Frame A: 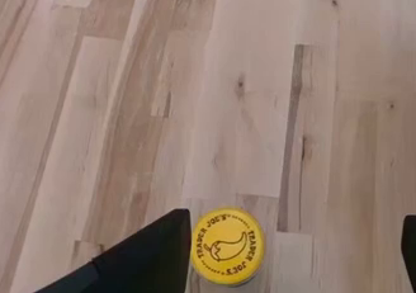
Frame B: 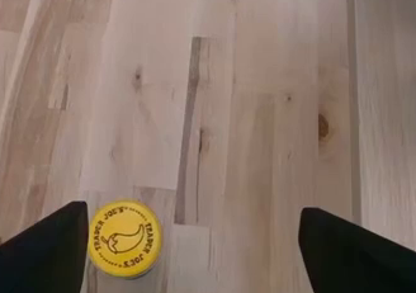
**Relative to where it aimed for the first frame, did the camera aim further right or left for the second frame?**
right

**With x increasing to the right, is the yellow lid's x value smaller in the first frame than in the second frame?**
no

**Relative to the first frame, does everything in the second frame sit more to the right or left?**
left

